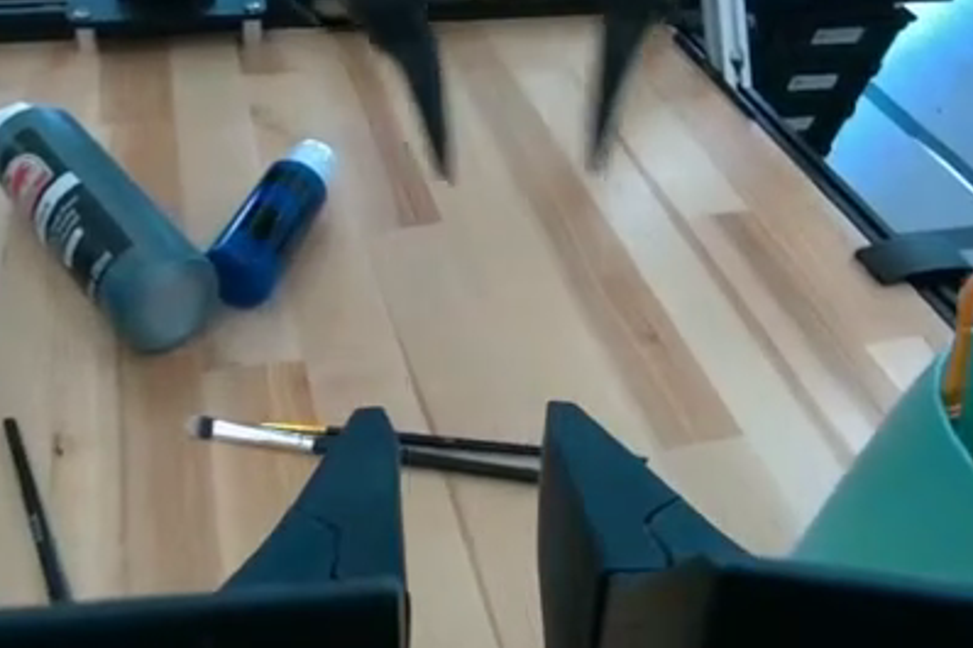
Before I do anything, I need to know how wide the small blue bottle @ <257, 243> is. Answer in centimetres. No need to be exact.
3cm.
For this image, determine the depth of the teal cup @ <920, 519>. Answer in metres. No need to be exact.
0.19m.
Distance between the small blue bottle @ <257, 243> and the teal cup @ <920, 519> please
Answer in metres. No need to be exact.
0.26m.
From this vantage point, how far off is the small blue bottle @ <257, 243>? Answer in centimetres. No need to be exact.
35cm.
